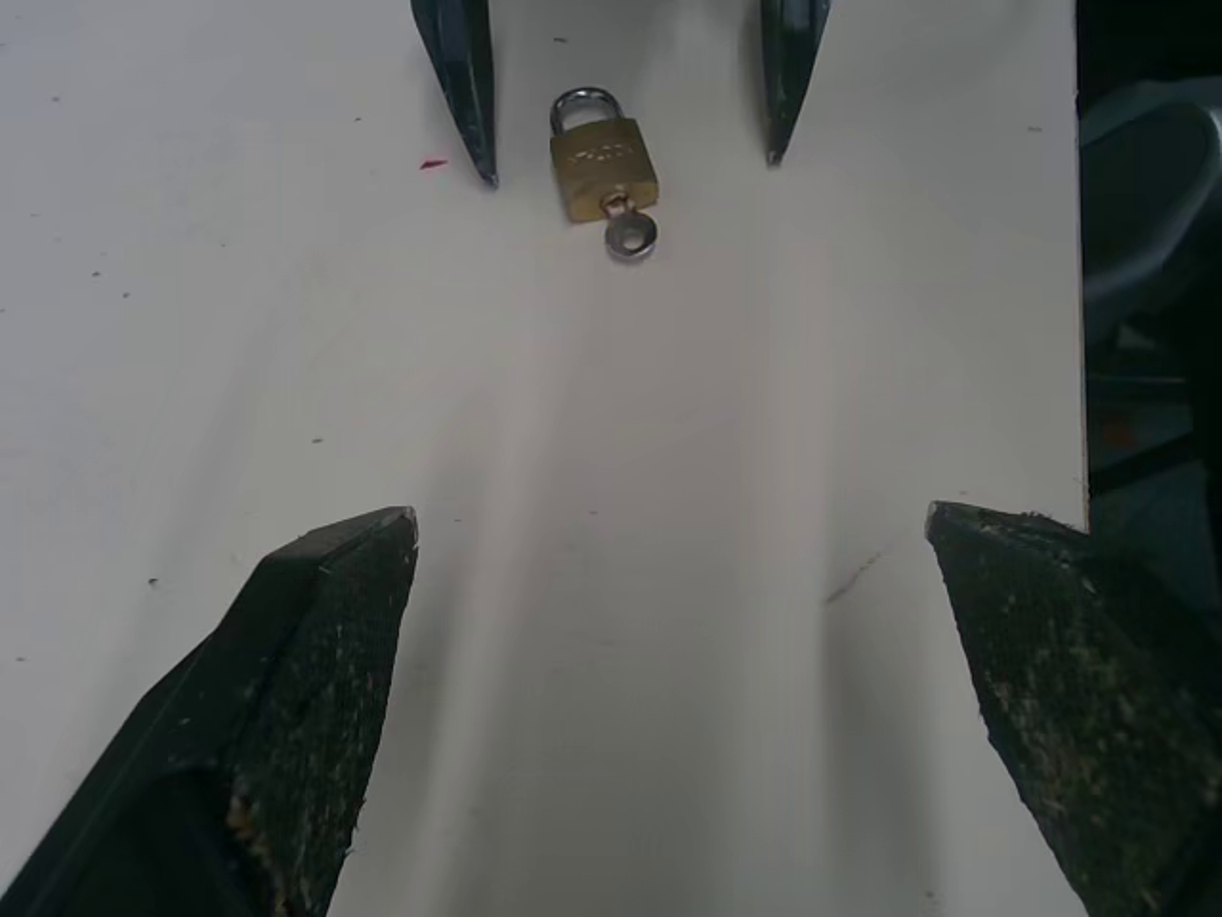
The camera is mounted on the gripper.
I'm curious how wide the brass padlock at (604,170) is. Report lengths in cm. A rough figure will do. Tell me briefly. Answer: Side to side, the width of the brass padlock at (604,170) is about 2 centimetres.
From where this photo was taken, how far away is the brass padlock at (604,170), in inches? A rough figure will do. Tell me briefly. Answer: The brass padlock at (604,170) lies at roughly 7 inches from the camera.
